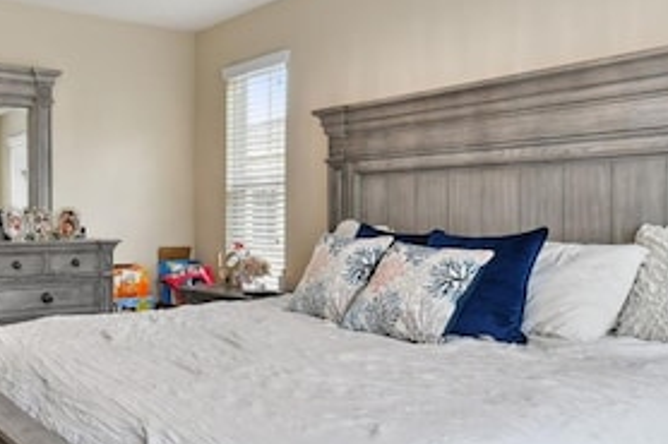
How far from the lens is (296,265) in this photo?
434 cm

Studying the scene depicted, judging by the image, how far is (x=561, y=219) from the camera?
10.1ft

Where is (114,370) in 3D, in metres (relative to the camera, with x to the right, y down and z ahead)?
(-0.61, 0.41, 1.85)

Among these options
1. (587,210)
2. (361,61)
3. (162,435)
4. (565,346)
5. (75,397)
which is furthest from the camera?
(361,61)

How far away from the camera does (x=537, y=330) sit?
102 inches

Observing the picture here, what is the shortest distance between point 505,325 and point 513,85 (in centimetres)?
114

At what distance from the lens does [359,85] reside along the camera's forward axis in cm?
398

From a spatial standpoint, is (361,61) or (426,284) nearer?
(426,284)

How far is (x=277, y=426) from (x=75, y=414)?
0.55 metres

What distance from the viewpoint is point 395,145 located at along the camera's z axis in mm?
3652

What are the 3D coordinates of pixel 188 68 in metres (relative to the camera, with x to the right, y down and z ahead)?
(-1.10, -1.16, 5.12)

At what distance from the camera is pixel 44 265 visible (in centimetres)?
388

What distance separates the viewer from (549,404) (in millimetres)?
1734

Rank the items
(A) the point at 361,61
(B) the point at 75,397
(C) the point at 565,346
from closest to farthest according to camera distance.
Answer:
(B) the point at 75,397
(C) the point at 565,346
(A) the point at 361,61

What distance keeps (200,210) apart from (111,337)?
286 cm

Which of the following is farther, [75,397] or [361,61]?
[361,61]

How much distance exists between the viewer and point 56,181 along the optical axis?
14.3 ft

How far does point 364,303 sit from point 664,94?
4.22 ft

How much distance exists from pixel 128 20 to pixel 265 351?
3.35m

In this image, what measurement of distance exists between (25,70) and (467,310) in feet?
10.2

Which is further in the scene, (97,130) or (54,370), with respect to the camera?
(97,130)

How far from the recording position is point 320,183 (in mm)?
4192

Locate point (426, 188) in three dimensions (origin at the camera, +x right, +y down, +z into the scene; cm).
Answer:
(41, -16, 353)
